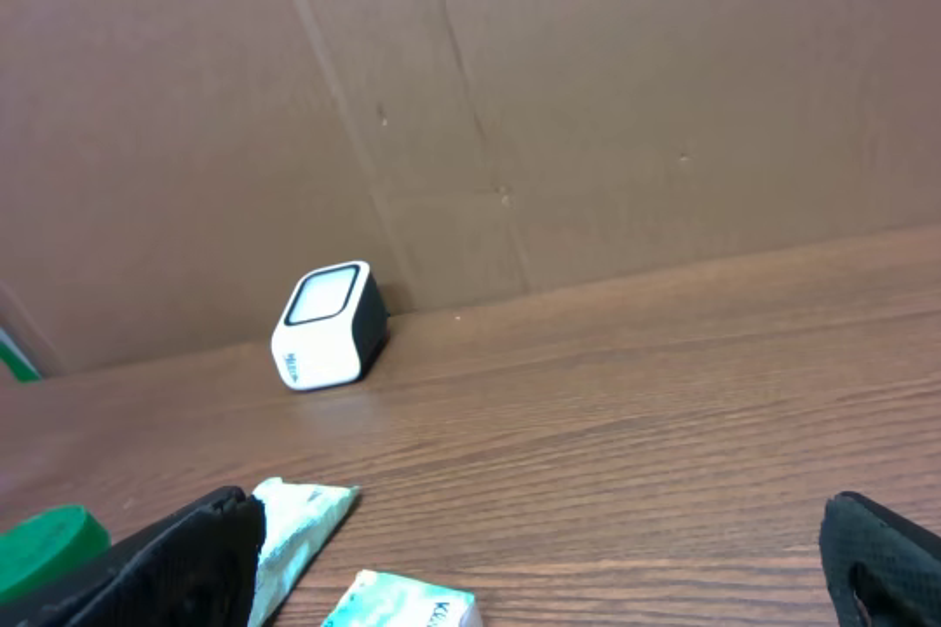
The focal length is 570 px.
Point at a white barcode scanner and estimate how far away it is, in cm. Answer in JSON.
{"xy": [331, 330], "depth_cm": 54.9}
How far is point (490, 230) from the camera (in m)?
0.636
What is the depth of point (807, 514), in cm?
29.7
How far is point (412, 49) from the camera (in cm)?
55.7
